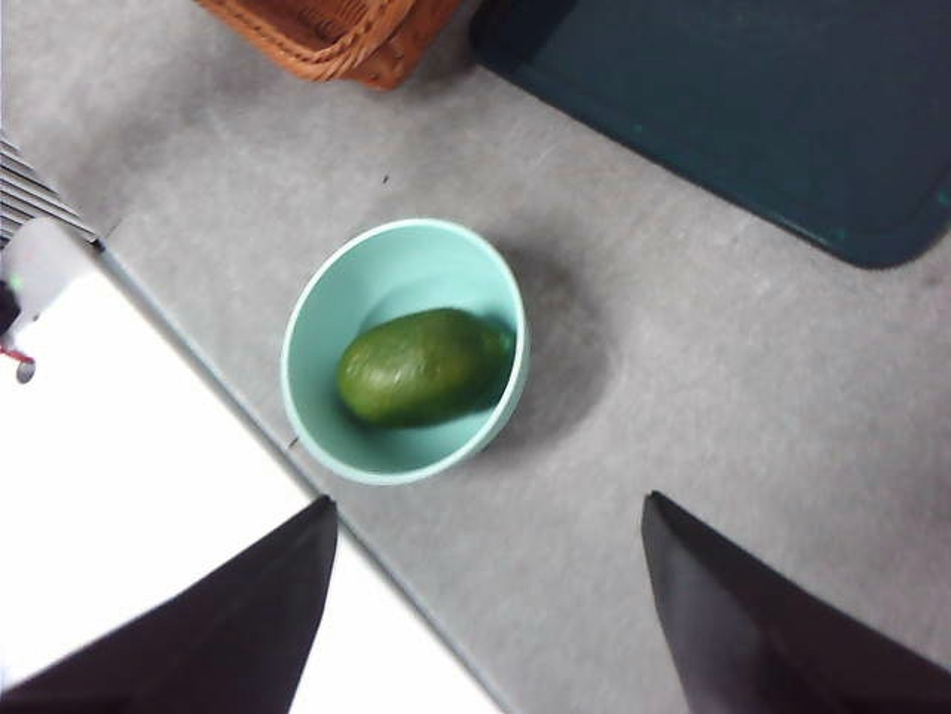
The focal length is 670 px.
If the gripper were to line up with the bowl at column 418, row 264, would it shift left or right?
That's left.

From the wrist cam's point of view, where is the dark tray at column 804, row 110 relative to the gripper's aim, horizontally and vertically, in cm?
14.5 cm right and 6.5 cm up, roughly.

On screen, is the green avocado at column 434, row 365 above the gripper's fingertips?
Yes.

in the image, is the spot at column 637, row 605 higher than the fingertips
No.

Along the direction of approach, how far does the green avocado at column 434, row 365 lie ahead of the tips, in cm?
Looks like 16.9 cm.

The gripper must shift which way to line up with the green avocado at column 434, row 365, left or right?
Easy: left.

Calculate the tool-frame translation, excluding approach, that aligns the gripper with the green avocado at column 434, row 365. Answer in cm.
The gripper should go 2.4 cm left and 3.9 cm down.

